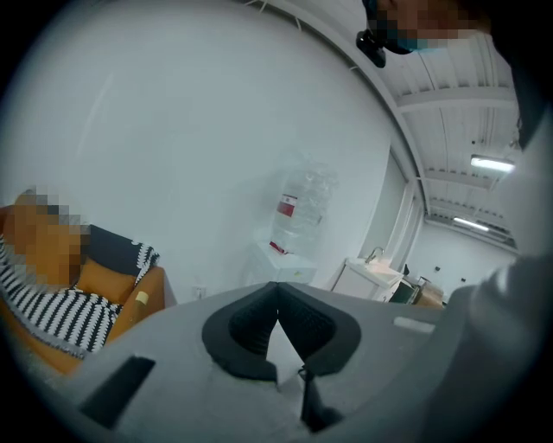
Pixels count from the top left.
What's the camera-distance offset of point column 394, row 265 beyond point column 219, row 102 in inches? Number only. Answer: 76.3
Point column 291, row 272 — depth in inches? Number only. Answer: 23.9
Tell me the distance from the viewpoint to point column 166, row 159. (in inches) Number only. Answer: 20.6
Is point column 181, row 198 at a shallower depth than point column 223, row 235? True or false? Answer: true
